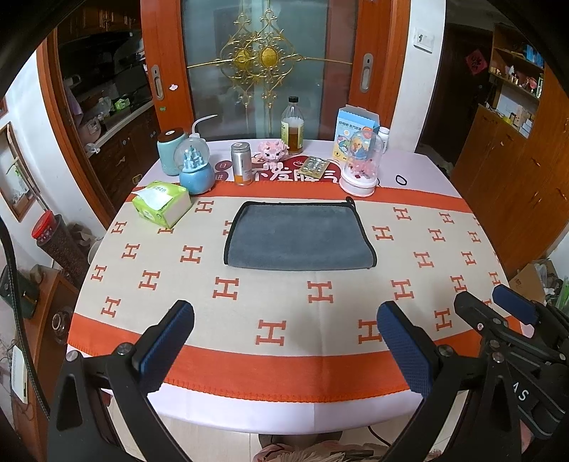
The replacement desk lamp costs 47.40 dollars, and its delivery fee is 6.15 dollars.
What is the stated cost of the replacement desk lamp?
47.40 dollars.
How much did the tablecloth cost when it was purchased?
The purchase price of the tablecloth cannot be determined from the photo.
From where this photo was taken, how far away is pixel (164, 146)?
543 millimetres.
Compare the depth of the spot at (242, 164) and the green tissue pack at (162, 203). Which is farther?
The spot at (242, 164).
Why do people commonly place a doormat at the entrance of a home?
A doormat allows people to wipe dirt and moisture from their shoes before entering.
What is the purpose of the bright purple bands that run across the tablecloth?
The bands are orange-red, not purple.
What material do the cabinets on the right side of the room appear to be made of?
They appear to be wood.
Please determine how far apart the spot at (299, 236) and the spot at (242, 164) are.
248 millimetres.
How much farther off is the oil bottle at (292, 126) than the blue snow globe at (196, 171)?
103 millimetres.
